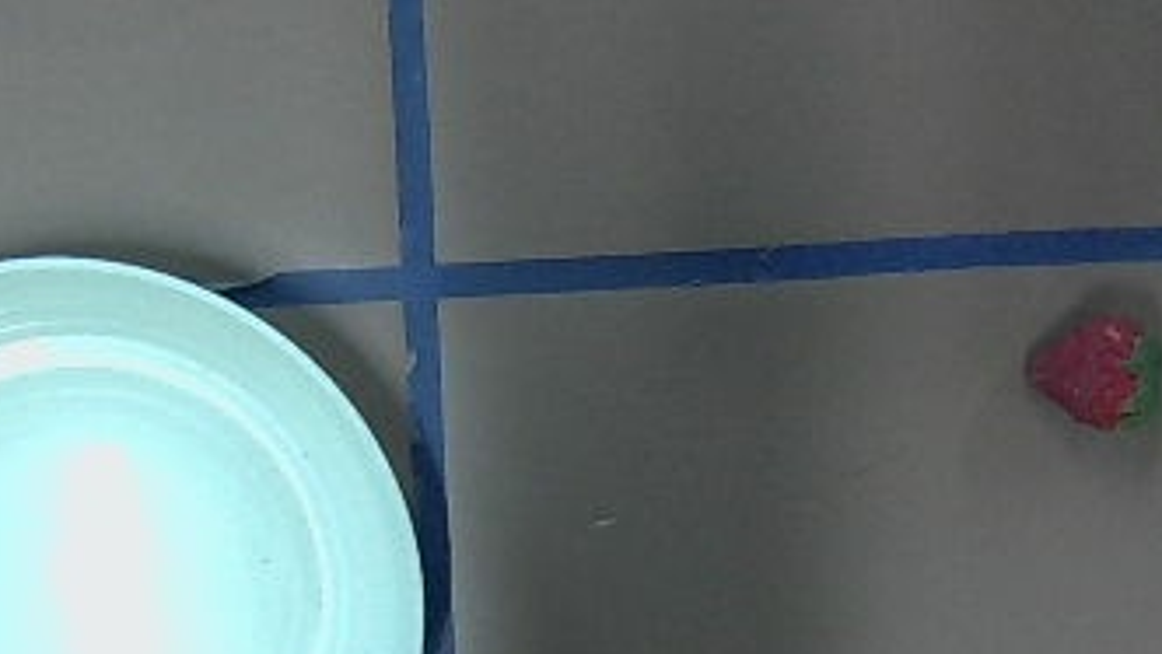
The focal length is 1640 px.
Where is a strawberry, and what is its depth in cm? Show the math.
Position in the image: (1093, 372)
Edges: (1065, 333), (1147, 415)
Apparent size = sqrt((1147 - 1065)^2 + (415 - 333)^2) = 116 px
Physical size: about 3.2 cm
Distance = focal length * physical size / apparent size = 1640 * 3.2 / 116 = 45.2 cm
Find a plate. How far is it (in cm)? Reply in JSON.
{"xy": [68, 578], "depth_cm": 47.8}
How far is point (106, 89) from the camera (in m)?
0.457
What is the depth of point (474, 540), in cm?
48.4
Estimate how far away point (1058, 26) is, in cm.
46.1
